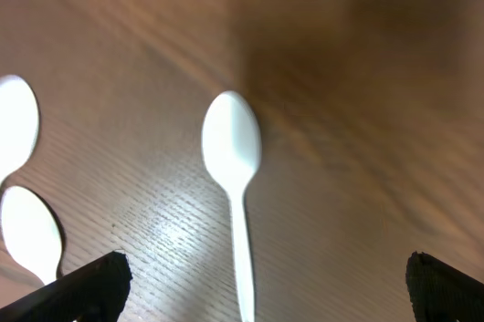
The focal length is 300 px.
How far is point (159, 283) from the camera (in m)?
0.218
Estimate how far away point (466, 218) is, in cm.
21.7
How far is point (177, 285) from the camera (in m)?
0.219
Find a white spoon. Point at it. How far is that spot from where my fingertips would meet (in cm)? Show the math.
Where the fingertips would meet: at (262, 269), depth ≈ 9.5 cm
White spoon: at (32, 238), depth ≈ 20.9 cm
Ahead = object depth − fingertip depth = 20.9 − 9.5 = 11.4 cm
Right of the fingertips ≈ -16.5 cm
Down from the fingertips ≈ 1.9 cm
Total distance = √(ahead² + right² + down²) = √(11.4² + (-16.5)² + 1.9²) = 20.1 cm
